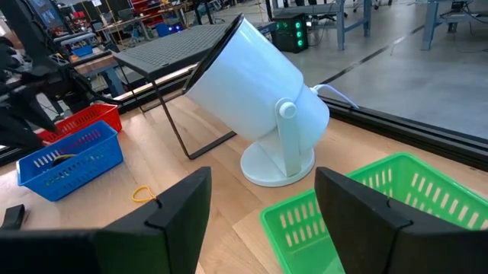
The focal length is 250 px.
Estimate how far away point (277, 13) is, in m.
3.46
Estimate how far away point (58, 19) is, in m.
2.59
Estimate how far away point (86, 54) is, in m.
2.09
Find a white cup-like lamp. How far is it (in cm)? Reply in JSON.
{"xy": [245, 84], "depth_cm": 23.5}
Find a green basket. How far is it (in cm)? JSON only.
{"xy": [400, 176], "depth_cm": 23.5}
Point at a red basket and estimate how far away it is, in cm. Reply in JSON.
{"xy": [107, 109], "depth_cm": 57.7}
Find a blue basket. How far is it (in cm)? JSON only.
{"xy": [53, 182], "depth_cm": 38.3}
